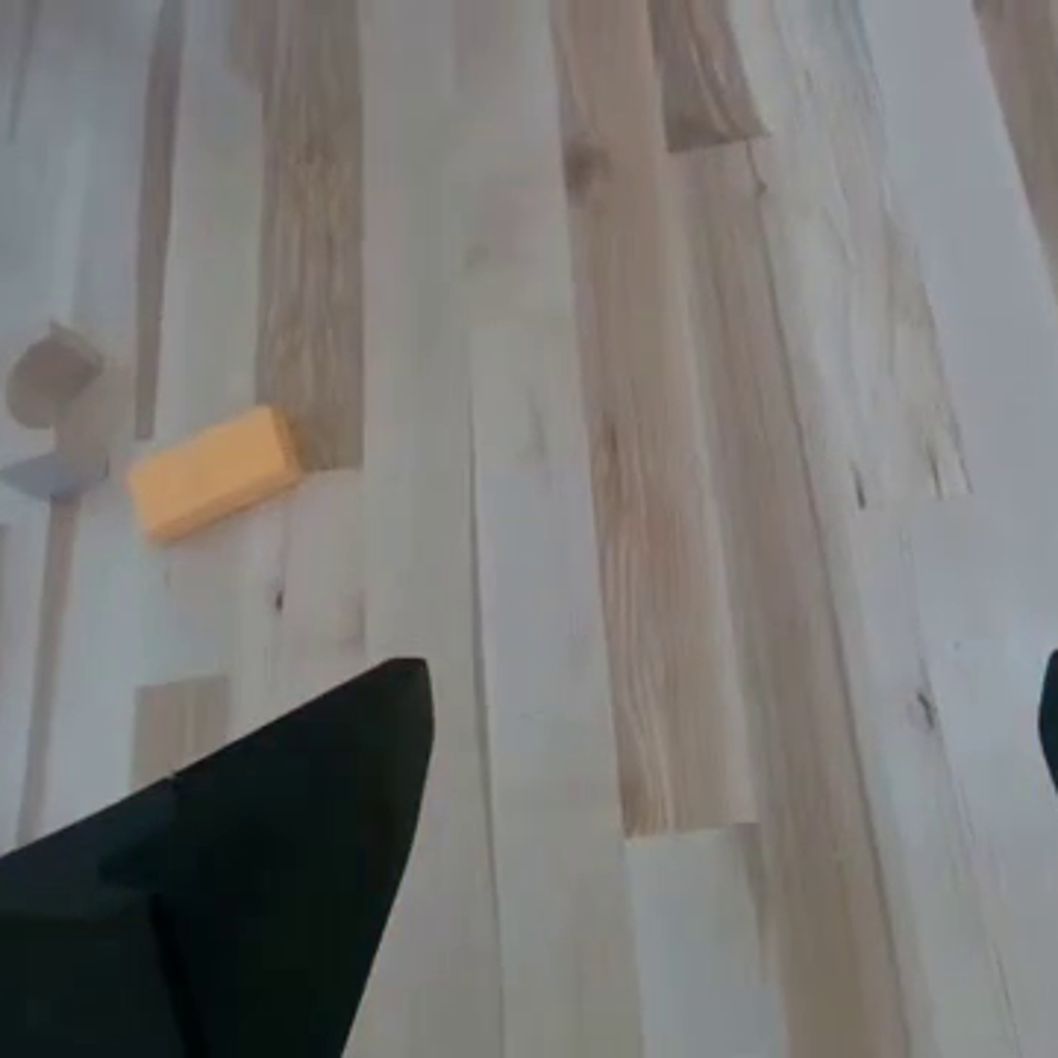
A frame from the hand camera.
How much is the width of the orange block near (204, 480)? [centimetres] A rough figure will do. 3 cm
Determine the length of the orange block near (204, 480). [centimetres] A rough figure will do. 6 cm
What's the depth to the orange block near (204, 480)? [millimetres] 356 mm
